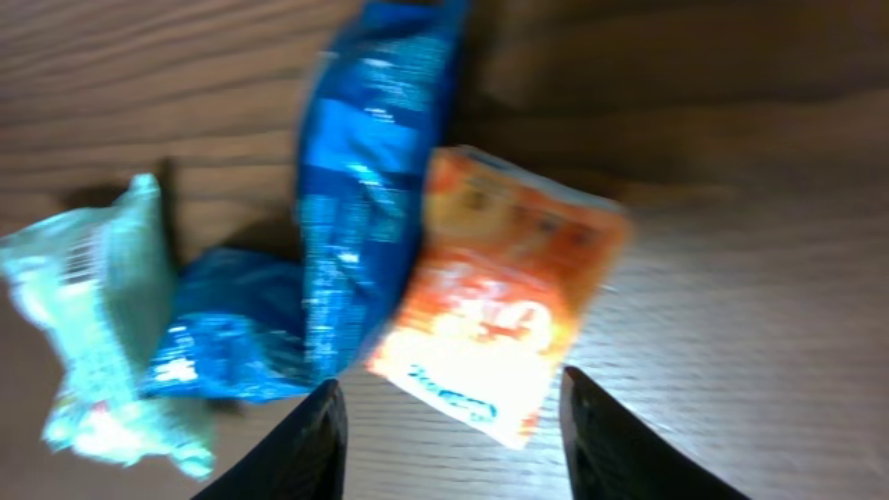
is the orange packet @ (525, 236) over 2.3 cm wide Yes.
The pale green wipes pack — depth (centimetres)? 16.1
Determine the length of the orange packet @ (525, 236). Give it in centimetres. 6.8
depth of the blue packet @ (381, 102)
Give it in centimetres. 11.1
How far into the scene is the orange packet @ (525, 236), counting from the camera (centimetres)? 10.6
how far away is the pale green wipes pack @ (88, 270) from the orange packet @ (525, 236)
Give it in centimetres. 15.7
